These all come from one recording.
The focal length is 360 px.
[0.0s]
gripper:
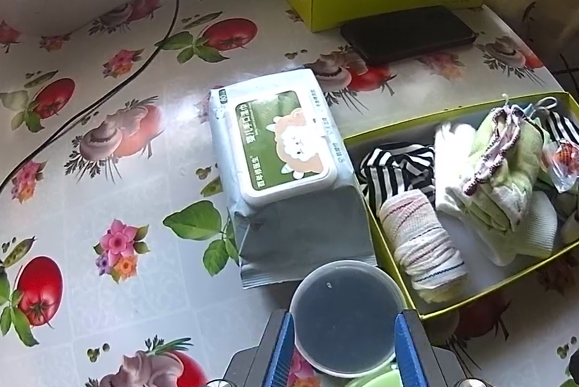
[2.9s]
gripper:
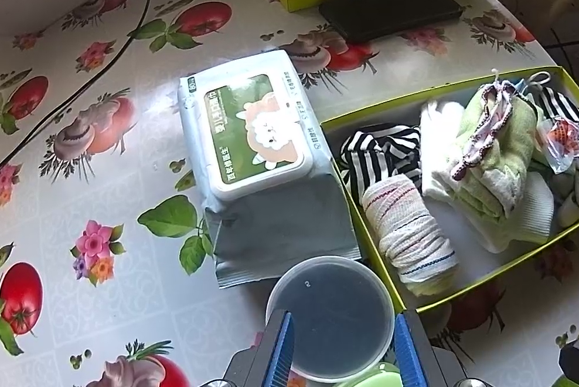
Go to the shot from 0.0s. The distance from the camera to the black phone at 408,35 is 378 millimetres.
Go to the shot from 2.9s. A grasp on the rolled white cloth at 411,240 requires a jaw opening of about 43 millimetres.
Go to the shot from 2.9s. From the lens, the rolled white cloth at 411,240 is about 223 millimetres away.
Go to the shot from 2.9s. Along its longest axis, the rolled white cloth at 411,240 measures 85 millimetres.
